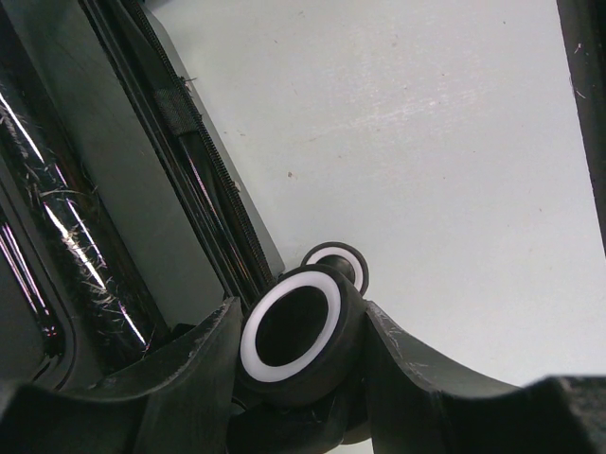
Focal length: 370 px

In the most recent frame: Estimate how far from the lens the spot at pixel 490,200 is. 31.4 centimetres.
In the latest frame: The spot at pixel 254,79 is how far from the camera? 32.0 centimetres.
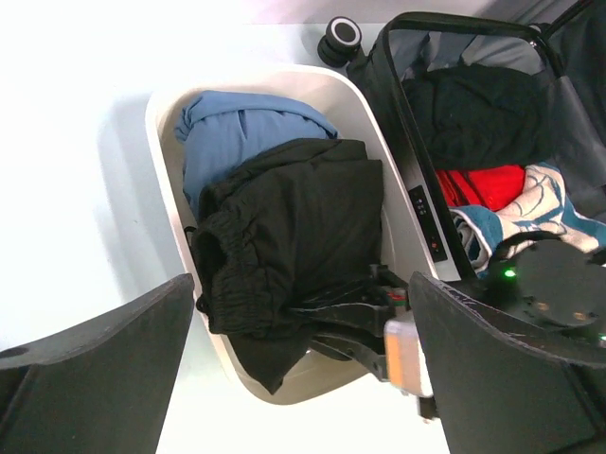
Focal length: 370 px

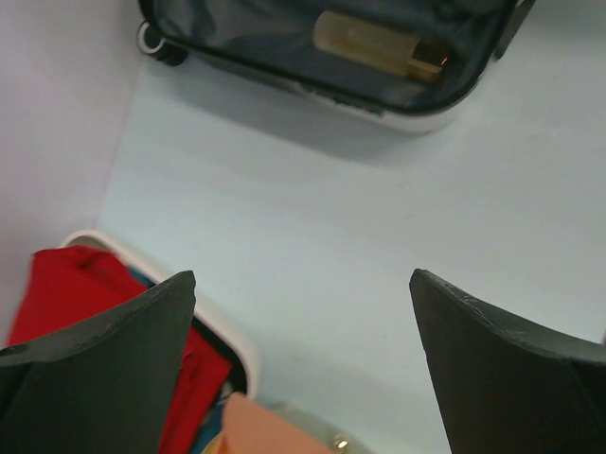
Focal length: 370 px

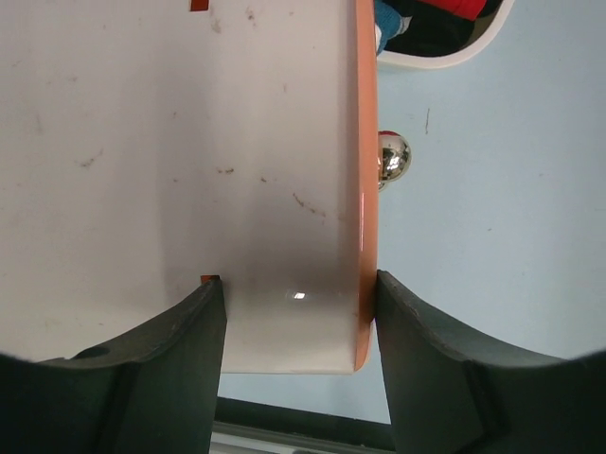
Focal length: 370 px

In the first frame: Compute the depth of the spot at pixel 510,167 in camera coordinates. 31.1 centimetres.
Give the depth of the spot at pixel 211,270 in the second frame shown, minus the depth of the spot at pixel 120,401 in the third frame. 22.8 centimetres.
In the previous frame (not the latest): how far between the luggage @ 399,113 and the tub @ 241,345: 31.8 centimetres.
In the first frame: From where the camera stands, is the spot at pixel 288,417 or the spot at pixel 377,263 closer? The spot at pixel 288,417.
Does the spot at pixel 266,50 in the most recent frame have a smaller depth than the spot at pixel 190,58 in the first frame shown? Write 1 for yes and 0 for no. 1
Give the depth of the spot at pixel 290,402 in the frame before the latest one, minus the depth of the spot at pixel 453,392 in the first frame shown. 43.6 centimetres.
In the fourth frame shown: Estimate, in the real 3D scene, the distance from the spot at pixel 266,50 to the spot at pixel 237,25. 1.4 centimetres.
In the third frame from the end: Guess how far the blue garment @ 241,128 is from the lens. 37.5 centimetres.
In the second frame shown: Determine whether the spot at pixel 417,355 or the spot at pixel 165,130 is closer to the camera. The spot at pixel 417,355.
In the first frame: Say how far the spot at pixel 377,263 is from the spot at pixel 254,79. 19.5 centimetres.
